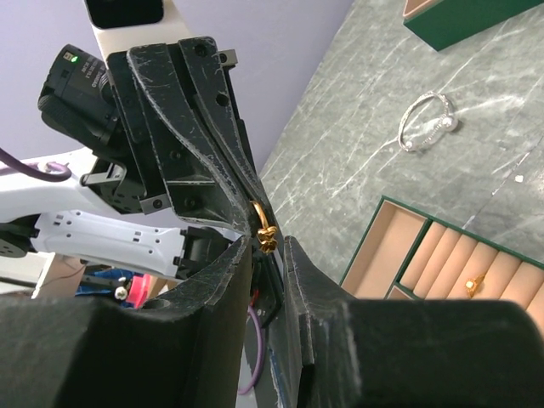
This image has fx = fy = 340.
Q: Is the spot at pixel (395, 19) nearer the camera than the spot at pixel (278, 116), or is it the reverse? Reply in plain English.
A: Between the spot at pixel (395, 19) and the spot at pixel (278, 116), the lens is nearest to the spot at pixel (395, 19).
Q: Which is farther from the spot the photo was taken from, the spot at pixel (241, 171) or the spot at pixel (414, 263)? Reply in plain English.
A: Comparing how far the spot at pixel (241, 171) and the spot at pixel (414, 263) are from the camera, the farther is the spot at pixel (414, 263).
Q: distance from camera to the spot at pixel (206, 125)? Answer in m. Reply in plain English.
A: The camera depth at the spot at pixel (206, 125) is 0.176 meters.
